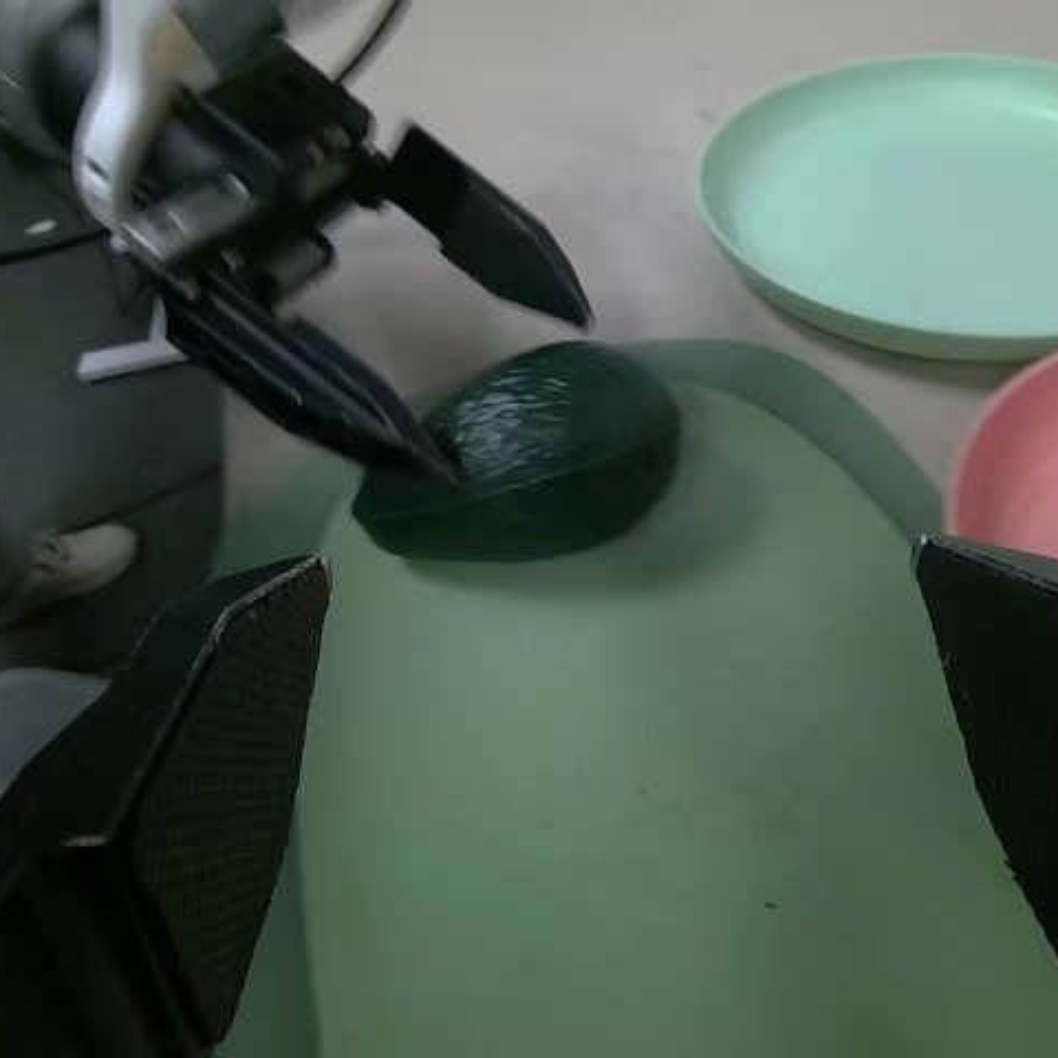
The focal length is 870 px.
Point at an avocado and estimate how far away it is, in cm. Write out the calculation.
Location: (521, 446)
Edges: (374, 542), (670, 394)
Apparent size = √((670 - 374)² + (542 - 394)²) = 331 px
Real size ≈ 8.6 cm
Distance from the camera = focal length × real size / apparent size = 870 × 8.6 / 331 = 22.6 cm
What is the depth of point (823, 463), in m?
0.248
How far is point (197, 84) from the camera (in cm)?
20.0
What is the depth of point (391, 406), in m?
0.204
